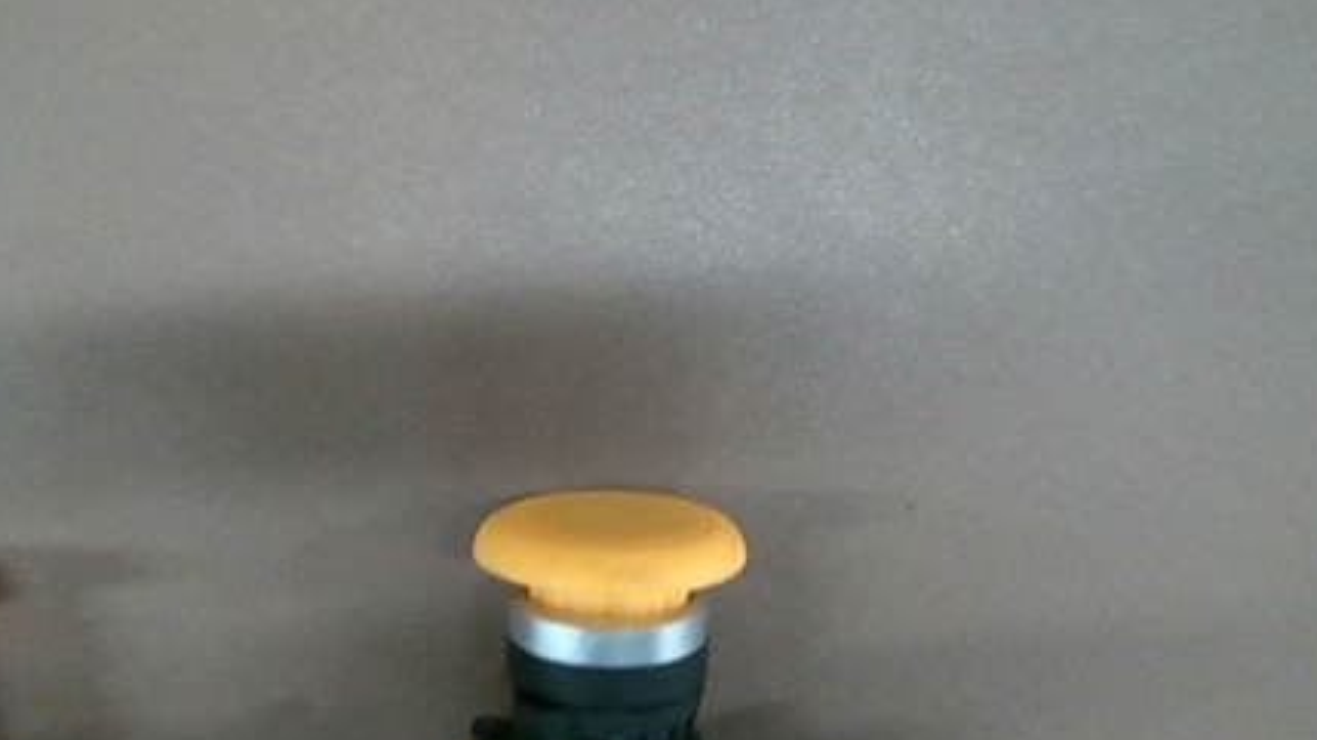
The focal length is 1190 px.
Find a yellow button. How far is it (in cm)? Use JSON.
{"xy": [600, 554], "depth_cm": 17.2}
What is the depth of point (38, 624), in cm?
19.3
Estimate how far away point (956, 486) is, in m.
0.20
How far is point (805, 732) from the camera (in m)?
0.20
